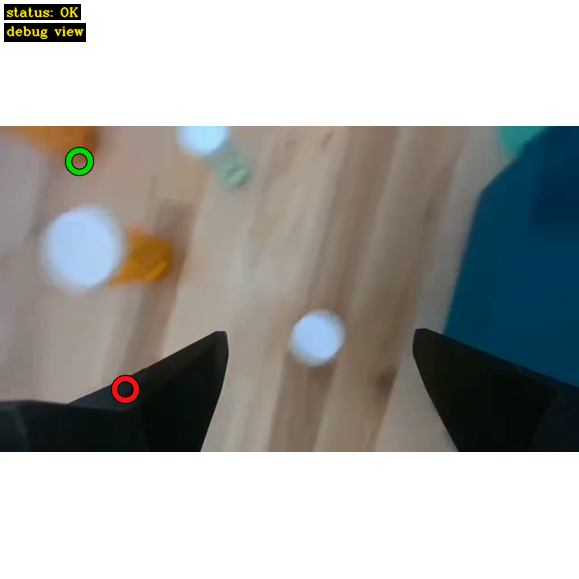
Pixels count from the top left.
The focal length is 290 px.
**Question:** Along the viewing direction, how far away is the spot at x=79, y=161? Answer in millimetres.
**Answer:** 224 mm

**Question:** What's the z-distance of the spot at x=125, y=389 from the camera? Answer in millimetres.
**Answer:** 63 mm

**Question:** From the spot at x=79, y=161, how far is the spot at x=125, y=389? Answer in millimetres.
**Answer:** 239 mm

